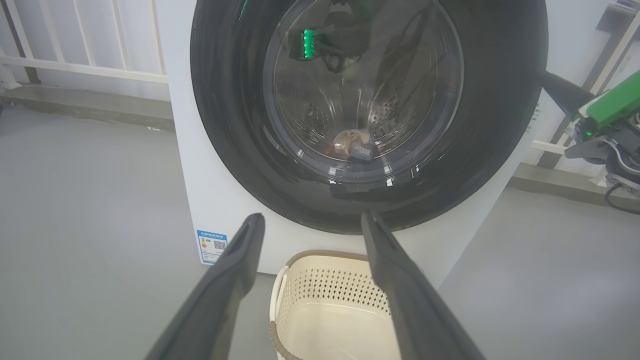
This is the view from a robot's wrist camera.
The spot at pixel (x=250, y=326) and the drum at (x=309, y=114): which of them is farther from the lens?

The spot at pixel (x=250, y=326).

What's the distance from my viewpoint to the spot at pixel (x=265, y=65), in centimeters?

~36.7 centimeters.

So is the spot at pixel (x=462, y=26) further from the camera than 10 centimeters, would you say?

Yes.

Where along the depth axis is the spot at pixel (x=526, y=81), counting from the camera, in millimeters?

~308 millimeters.

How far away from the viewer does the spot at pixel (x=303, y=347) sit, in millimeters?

~513 millimeters.

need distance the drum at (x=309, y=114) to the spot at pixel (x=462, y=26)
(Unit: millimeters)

~241 millimeters.

